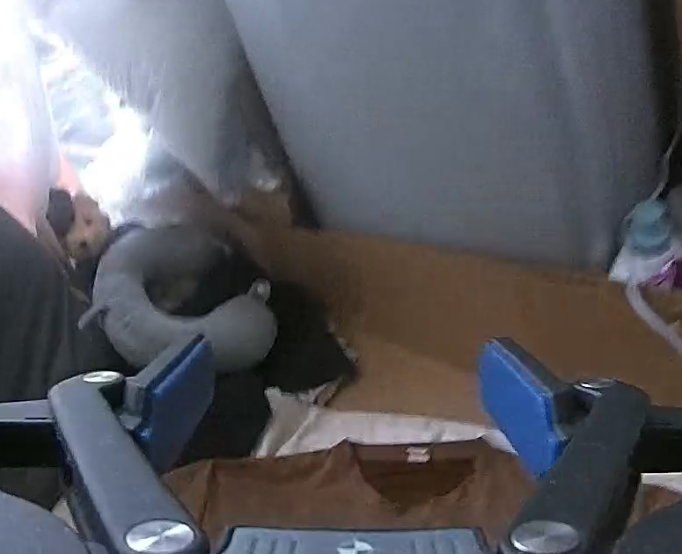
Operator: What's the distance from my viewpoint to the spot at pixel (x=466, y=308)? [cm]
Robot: Its depth is about 87.7 centimeters.
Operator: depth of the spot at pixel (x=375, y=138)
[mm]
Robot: It's about 815 millimeters away.
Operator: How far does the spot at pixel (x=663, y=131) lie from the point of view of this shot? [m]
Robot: The spot at pixel (x=663, y=131) sits about 0.767 meters away.
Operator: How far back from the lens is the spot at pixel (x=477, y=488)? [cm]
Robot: Looks like 77.3 centimeters.
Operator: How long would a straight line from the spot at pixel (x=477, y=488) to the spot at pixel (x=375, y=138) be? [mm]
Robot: 465 millimeters or so.
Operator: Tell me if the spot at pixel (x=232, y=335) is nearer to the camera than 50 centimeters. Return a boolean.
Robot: false
